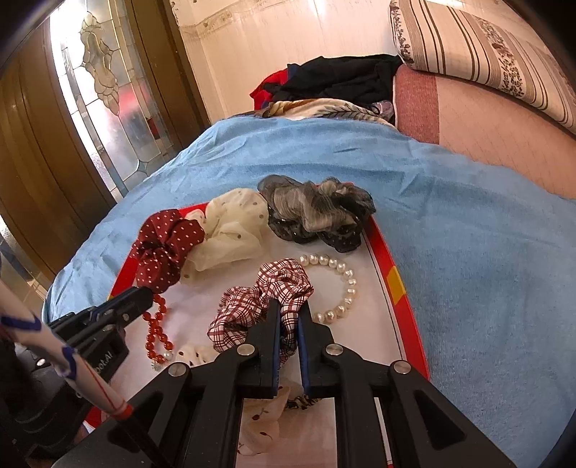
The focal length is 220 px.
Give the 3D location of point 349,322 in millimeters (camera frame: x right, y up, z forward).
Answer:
(47, -54, 150)

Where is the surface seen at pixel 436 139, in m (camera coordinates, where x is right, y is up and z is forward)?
(0.336, 0.242, 0.359)

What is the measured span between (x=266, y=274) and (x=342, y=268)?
0.229ft

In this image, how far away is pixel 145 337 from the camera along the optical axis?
16.4cm

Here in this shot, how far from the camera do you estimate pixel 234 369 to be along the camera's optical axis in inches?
2.59

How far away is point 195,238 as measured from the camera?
0.540 feet

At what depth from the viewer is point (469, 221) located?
0.627ft

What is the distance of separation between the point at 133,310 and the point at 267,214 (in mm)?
150

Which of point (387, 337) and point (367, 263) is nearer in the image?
point (387, 337)

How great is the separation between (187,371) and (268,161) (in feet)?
1.226

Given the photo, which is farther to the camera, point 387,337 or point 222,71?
point 222,71

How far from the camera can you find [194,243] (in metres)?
0.164

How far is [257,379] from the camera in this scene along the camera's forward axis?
0.214 feet

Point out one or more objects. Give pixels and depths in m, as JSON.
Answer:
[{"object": "red tray", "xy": [391, 274], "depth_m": 0.150}, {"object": "pearls", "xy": [349, 284], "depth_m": 0.166}, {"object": "plaid scrunchie", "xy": [263, 299], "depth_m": 0.129}]

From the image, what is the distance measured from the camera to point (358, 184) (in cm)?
27.3

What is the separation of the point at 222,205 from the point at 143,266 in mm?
105

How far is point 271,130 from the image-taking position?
0.443 m

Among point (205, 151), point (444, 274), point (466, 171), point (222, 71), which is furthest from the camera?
point (222, 71)
